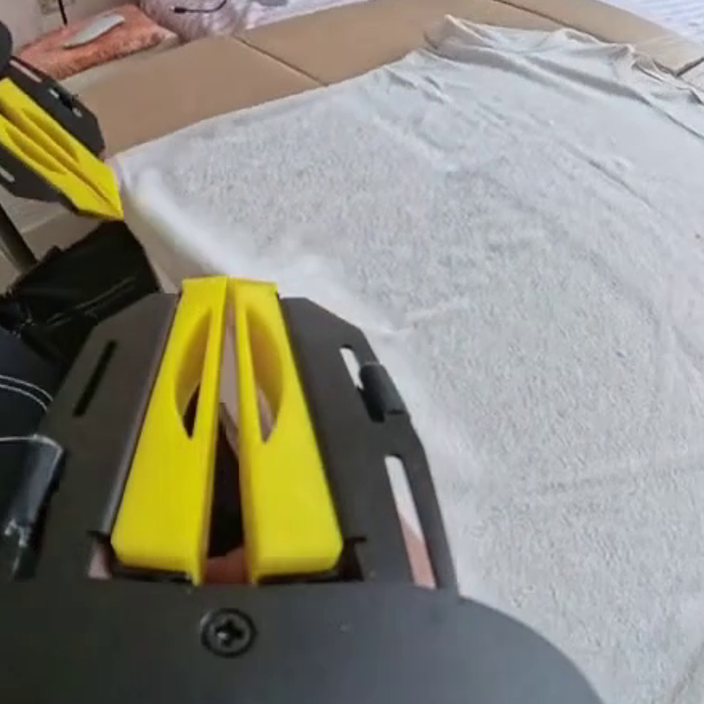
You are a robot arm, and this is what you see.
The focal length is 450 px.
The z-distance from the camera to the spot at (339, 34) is 0.57 meters.
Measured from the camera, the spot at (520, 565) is 0.21 meters away.
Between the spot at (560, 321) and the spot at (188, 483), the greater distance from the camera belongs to the spot at (560, 321).
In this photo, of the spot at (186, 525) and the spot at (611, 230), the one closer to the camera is the spot at (186, 525).
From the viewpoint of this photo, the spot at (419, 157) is 0.37 meters away.
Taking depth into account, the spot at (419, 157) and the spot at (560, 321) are 0.19 meters apart.
